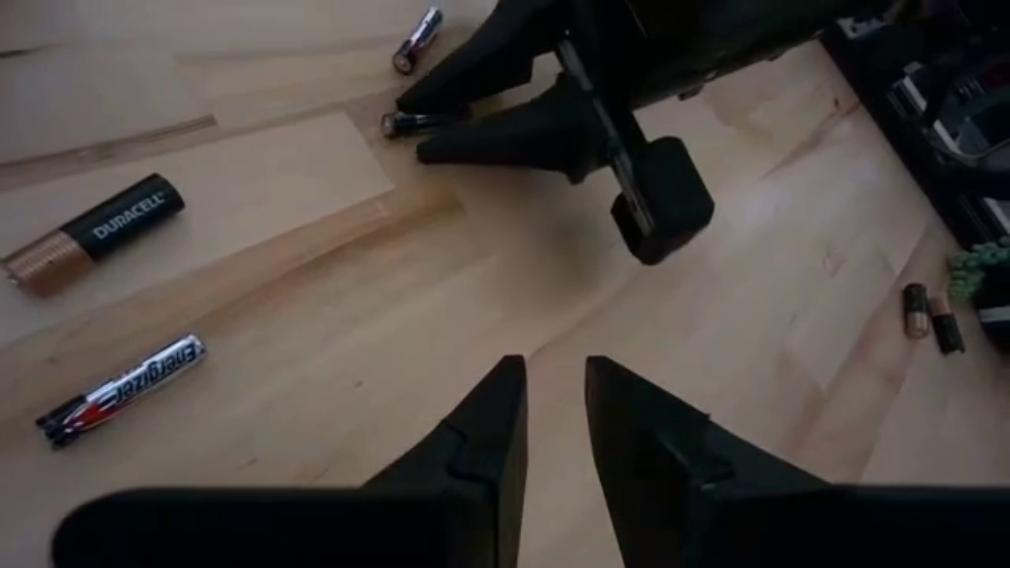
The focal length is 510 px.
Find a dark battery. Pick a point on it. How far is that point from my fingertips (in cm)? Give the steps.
Where the fingertips would meet: at (555, 377), depth ≈ 11.0 cm
Dark battery: at (57, 259), depth ≈ 14.6 cm
Ahead = object depth - fingertip depth = 14.6 - 11.0 = 3.6 cm
Right of the fingertips ≈ -14.0 cm
Down from the fingertips ≈ -2.7 cm
Distance = √(ahead² + right² + down²) = √(3.6² + (-14.0)² + (-2.7)²) = 14.7 cm
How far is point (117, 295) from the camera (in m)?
0.16
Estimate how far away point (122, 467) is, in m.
0.15
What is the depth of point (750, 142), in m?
0.39
